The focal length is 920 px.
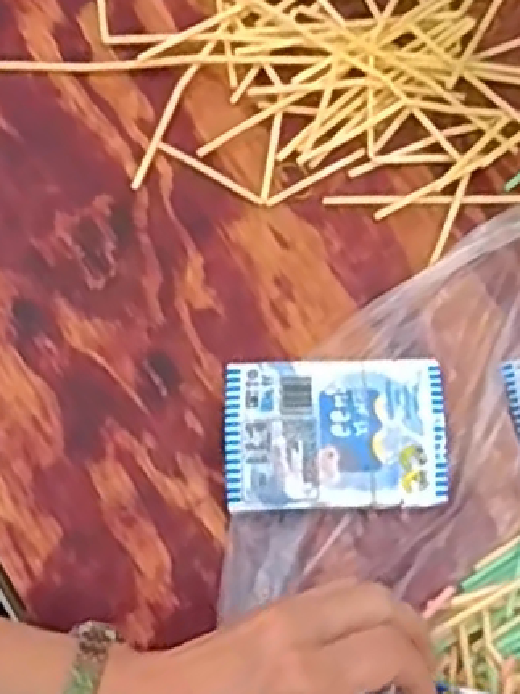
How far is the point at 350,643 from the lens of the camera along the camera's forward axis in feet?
1.21

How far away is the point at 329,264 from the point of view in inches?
19.10

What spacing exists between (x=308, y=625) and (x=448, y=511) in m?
0.11

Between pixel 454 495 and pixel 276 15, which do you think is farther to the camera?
pixel 276 15

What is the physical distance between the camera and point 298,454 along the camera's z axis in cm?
43.4

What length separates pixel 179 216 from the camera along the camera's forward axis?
0.49m

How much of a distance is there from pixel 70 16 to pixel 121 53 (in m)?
0.04

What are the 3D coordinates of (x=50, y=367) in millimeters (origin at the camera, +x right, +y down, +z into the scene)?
(-105, 10, 475)

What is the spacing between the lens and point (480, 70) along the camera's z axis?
50.2cm

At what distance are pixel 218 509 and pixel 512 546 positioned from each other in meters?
0.14

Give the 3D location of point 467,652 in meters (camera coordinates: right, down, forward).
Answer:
(0.098, 0.143, 0.433)

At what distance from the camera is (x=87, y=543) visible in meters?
0.46

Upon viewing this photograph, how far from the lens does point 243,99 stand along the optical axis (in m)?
0.51

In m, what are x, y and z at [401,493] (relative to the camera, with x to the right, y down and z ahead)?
(0.067, 0.069, 0.431)

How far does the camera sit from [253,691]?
35.2 centimetres

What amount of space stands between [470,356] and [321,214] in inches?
4.33

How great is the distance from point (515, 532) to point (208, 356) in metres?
0.18

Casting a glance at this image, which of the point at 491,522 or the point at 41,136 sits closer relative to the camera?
the point at 491,522

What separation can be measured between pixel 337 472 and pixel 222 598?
0.08 m

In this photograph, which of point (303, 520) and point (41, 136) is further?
point (41, 136)

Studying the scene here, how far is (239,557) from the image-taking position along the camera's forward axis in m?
0.45
